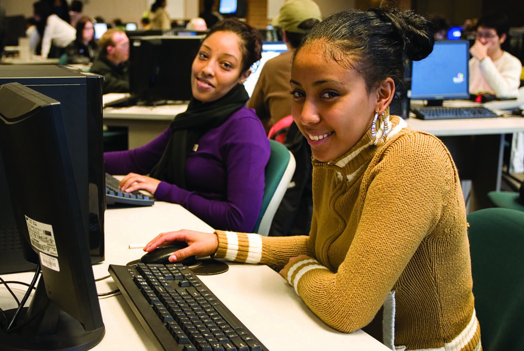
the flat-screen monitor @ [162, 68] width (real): 40 centimetres
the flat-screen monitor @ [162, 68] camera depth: 413 centimetres
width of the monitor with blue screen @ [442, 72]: 37 centimetres
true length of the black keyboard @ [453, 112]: 38 centimetres
